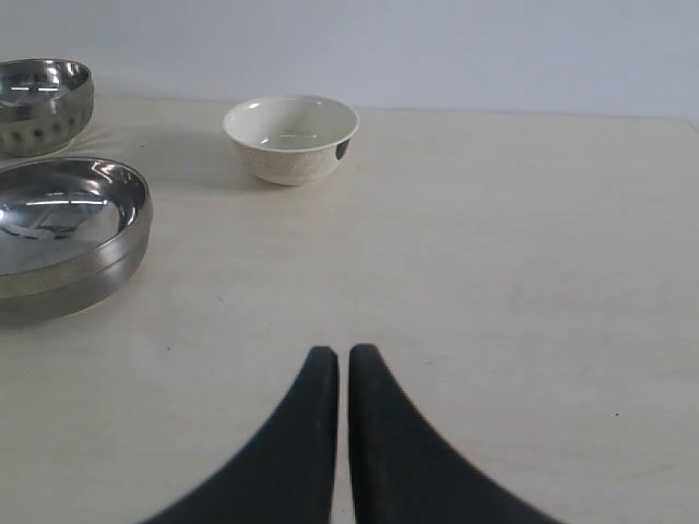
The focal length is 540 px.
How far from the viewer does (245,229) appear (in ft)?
1.461

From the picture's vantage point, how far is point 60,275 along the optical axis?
319 mm

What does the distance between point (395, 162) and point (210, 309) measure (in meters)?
0.265

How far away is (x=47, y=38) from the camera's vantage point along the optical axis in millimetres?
636

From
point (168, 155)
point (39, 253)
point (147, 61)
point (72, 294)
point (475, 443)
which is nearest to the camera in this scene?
point (475, 443)

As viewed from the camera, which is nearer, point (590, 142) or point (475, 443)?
point (475, 443)

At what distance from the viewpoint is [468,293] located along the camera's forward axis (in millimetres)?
387

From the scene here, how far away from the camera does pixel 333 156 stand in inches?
19.18

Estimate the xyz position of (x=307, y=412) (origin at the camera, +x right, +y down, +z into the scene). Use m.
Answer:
(-0.006, 0.028, 0.086)

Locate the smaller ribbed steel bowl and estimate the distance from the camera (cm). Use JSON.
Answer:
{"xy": [43, 104], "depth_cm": 50.8}

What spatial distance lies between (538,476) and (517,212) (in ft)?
0.831

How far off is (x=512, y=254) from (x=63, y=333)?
324mm

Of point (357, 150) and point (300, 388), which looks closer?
point (300, 388)

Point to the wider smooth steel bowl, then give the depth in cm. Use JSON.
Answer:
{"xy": [60, 234], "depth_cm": 40.5}

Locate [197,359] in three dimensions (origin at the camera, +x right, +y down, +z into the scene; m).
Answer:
(-0.092, 0.074, 0.331)

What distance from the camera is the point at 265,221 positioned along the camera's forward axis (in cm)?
45.7

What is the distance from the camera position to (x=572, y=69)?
0.622 metres

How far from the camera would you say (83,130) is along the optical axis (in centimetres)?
59.8

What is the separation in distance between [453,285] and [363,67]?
13.52 inches

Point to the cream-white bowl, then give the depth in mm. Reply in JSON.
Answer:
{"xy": [292, 138], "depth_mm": 560}
